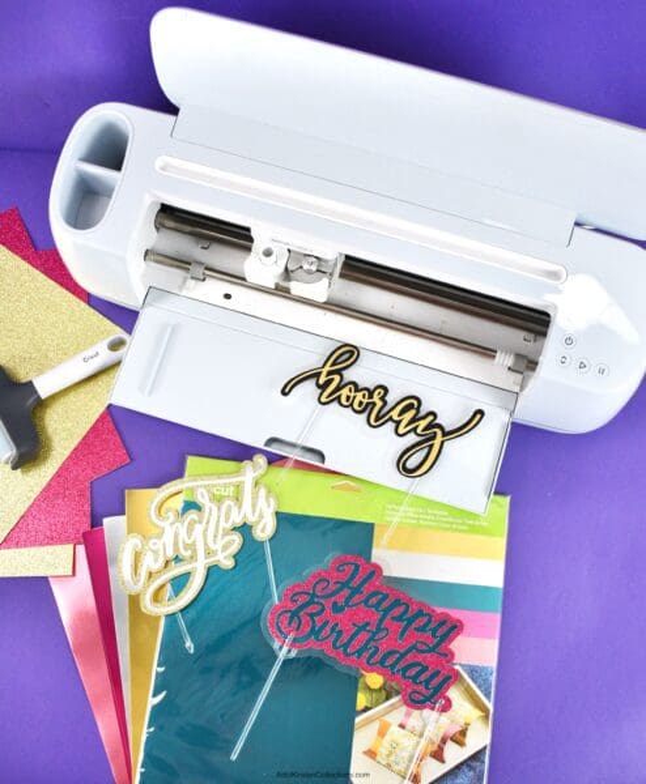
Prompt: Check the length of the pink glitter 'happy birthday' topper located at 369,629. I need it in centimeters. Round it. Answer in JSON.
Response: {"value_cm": 17}

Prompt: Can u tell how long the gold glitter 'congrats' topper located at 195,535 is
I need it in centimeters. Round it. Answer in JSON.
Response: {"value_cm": 17}

